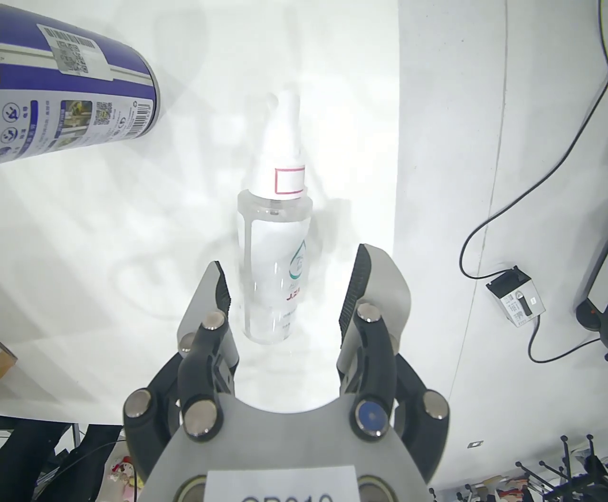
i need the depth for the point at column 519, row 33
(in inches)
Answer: 18.6 inches
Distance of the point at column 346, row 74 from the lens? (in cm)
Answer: 10.7 centimetres
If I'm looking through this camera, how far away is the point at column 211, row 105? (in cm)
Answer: 11.6 centimetres
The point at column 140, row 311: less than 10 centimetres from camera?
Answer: no
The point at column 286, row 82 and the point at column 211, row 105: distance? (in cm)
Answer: 4.0 centimetres
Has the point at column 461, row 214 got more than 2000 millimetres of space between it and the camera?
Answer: no
